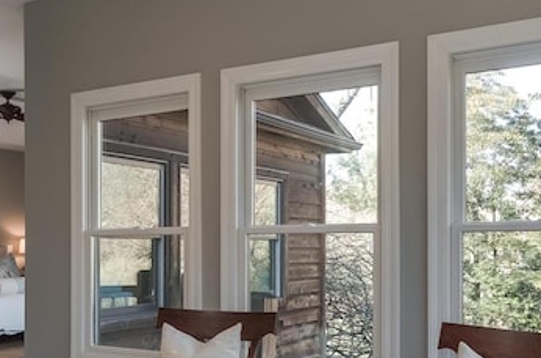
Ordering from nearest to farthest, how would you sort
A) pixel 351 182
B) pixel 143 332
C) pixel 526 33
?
pixel 526 33 → pixel 351 182 → pixel 143 332

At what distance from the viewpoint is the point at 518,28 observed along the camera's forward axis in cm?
255

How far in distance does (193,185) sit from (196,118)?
0.34 meters

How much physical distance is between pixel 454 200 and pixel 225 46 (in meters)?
1.37

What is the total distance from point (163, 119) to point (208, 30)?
55 cm

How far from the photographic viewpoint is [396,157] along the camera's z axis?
278 cm

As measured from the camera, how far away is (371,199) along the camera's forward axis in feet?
9.63

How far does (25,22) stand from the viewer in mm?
4094

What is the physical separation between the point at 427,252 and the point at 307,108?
0.93 metres

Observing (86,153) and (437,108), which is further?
(86,153)

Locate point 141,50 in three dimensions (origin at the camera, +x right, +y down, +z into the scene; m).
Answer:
(-0.70, -0.69, 3.58)

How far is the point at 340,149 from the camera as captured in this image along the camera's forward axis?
306 cm

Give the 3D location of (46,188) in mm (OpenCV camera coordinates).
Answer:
(-1338, 60, 3897)

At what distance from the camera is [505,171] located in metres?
2.64

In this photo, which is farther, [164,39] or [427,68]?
[164,39]

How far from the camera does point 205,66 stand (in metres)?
3.34

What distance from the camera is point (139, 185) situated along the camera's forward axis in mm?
3663

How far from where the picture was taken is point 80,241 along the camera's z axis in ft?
12.1

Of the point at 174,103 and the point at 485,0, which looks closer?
the point at 485,0

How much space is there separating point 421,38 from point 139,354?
7.03ft

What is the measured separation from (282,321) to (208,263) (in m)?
0.48

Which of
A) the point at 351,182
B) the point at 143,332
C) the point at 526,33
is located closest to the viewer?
the point at 526,33

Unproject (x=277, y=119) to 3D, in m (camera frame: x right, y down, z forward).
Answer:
(0.03, -0.29, 3.23)
